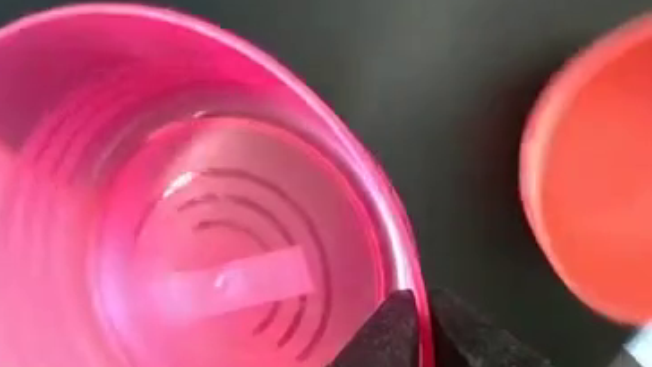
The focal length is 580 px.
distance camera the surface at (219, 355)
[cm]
about 15.0 centimeters

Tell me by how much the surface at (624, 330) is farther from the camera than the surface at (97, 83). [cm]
about 21.8 centimeters

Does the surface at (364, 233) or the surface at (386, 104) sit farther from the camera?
the surface at (386, 104)

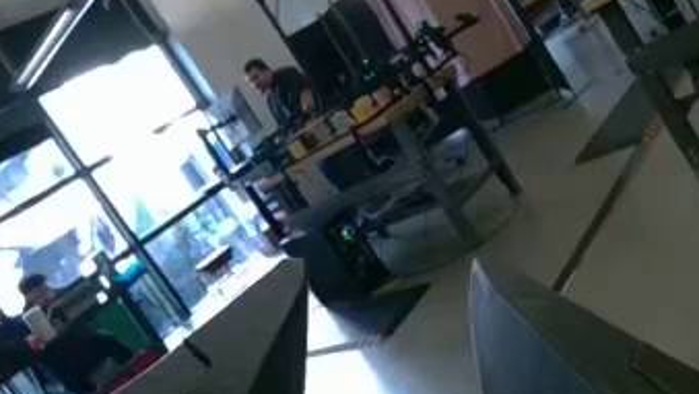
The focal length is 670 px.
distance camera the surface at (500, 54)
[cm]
about 482.1 centimeters

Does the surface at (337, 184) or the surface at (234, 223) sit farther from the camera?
the surface at (234, 223)

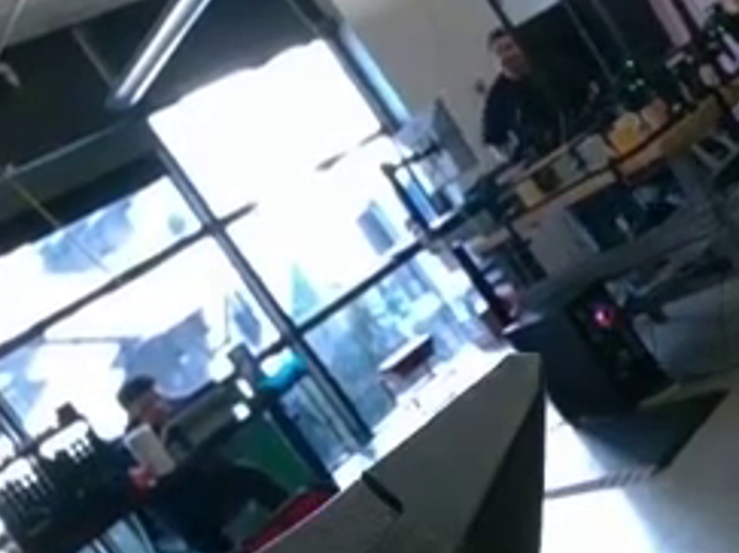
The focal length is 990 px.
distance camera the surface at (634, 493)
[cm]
about 306.3 centimeters

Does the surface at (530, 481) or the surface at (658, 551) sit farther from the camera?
the surface at (658, 551)

